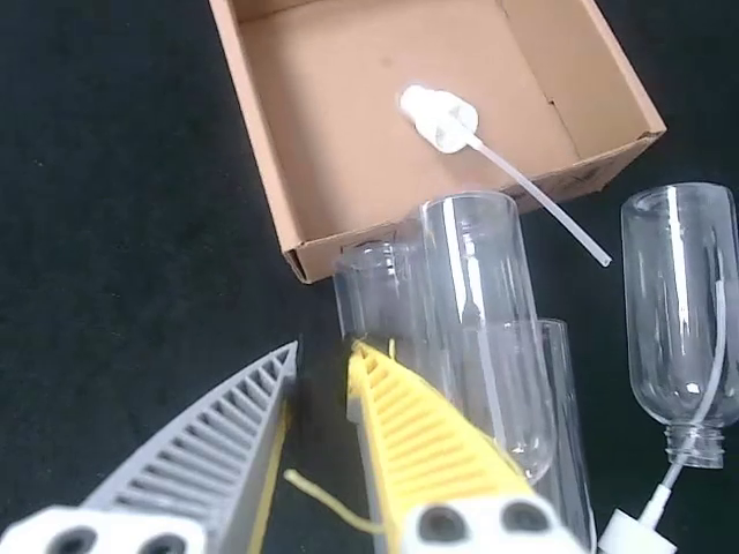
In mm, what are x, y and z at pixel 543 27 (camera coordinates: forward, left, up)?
(265, -93, 122)

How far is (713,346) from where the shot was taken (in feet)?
0.648

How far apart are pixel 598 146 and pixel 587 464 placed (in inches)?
5.65

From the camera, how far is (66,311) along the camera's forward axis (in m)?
0.254

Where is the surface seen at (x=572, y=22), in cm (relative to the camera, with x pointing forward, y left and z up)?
(24.6, -10.0, 11.6)

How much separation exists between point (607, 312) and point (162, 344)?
20.5cm

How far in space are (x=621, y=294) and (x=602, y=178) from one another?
0.177 feet

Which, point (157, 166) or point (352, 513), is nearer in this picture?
point (352, 513)

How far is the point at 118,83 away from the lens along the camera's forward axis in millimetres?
290

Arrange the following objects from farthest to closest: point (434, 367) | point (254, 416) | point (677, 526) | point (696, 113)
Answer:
point (696, 113)
point (677, 526)
point (434, 367)
point (254, 416)

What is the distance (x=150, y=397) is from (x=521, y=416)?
0.164m

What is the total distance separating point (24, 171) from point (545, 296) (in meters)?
0.272

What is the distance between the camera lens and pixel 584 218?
251 mm

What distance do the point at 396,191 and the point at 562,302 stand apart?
0.309ft

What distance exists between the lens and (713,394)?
0.638 feet

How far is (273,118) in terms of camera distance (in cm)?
27.8

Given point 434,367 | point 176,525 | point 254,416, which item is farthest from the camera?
point 434,367

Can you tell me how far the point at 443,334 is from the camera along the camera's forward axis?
0.568ft

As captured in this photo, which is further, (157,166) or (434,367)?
(157,166)

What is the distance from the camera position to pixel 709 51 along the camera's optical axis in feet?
0.903

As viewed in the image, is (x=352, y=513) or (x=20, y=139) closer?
(x=352, y=513)

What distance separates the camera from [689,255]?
208 mm

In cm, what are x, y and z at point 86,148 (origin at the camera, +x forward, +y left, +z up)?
(28.0, 14.4, 6.5)
